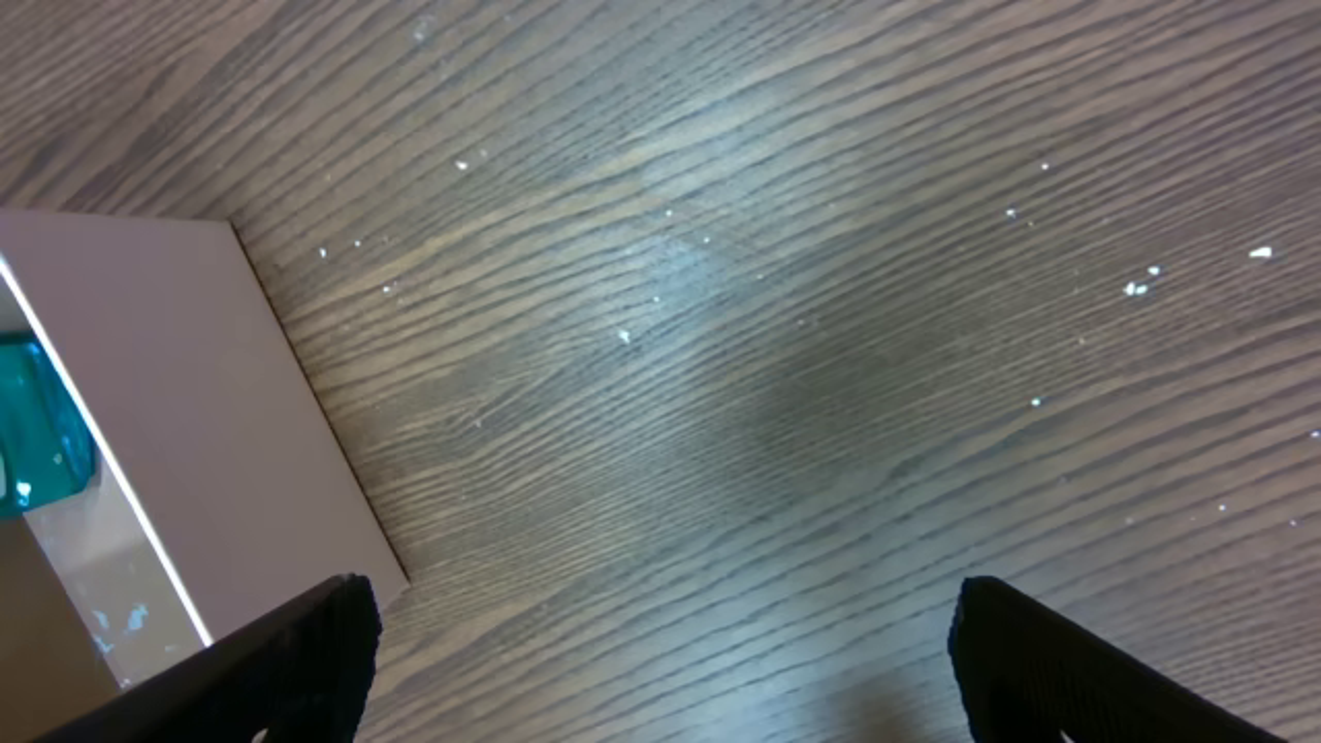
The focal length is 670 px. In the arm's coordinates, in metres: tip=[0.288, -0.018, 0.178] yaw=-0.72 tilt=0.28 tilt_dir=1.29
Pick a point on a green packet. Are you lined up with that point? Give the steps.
Green packet: pixel (48, 450)
Going straight down, the gripper lands at: (712, 374)
Gap right in the image ≈ -0.303 m
Gap up in the image ≈ -0.041 m
Image right, in the arm's axes = (cos(yaw), sin(yaw)) = (cos(-0.72), sin(-0.72)) = (0.752, -0.659)
Image up, in the arm's axes = (-sin(yaw), cos(yaw)) = (0.659, 0.752)
Move = gap right · image right + gap up · image up = -0.303 · (0.752, -0.659) + (-0.041) · (0.659, 0.752) = (-0.255, 0.169) m
Target = tip + move = (0.288, -0.018) + (-0.255, 0.169) = (0.033, 0.151) m
Length of the move = √((-0.255)² + 0.169²) = 0.306 m
Lined up (within 0.02 m)? 0.306 ≥ 0.02, so no
